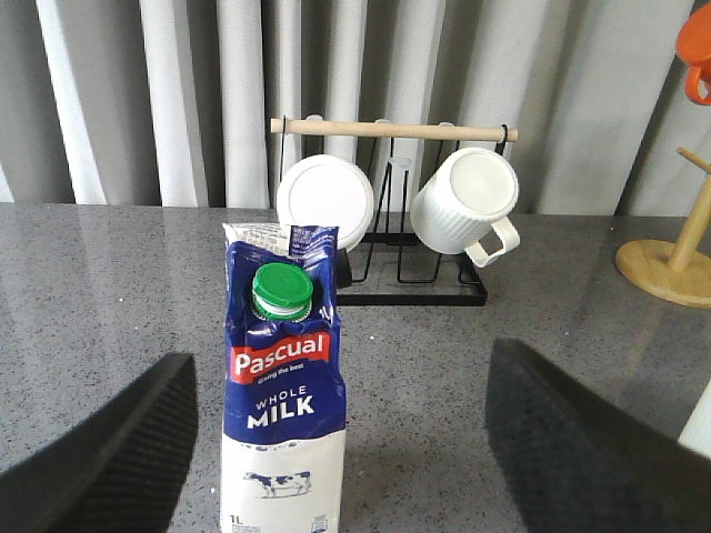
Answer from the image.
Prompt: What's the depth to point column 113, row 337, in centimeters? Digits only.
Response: 50.2

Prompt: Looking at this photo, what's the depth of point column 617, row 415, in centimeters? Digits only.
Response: 8.1

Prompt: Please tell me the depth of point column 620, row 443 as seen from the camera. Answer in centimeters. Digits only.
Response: 7.4

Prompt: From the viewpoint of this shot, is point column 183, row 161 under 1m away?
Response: yes

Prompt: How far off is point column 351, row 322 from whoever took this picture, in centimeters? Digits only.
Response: 54.3

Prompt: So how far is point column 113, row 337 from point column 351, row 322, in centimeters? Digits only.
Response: 22.1

